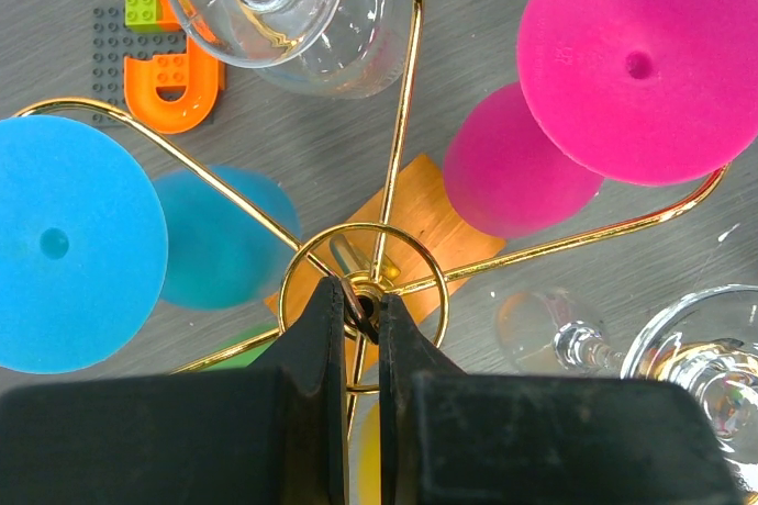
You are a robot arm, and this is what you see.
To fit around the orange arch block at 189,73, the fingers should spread 10 centimetres.
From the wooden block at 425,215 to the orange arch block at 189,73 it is 27 centimetres.
